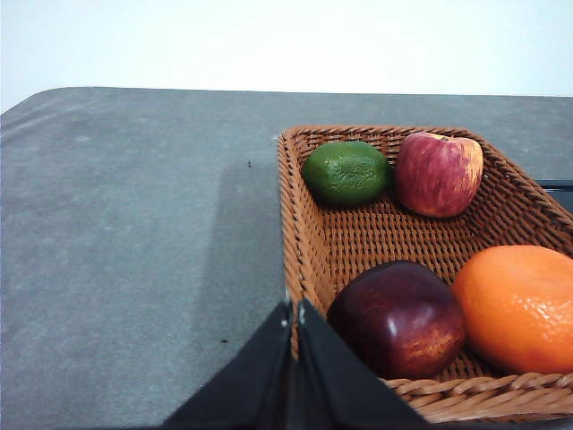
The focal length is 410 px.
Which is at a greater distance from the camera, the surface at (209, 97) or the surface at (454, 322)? The surface at (209, 97)
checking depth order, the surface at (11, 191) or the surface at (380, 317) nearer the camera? The surface at (380, 317)
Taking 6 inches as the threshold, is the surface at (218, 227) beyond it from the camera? Yep
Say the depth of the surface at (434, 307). 7.7 inches
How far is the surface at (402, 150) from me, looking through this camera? 13.9 inches
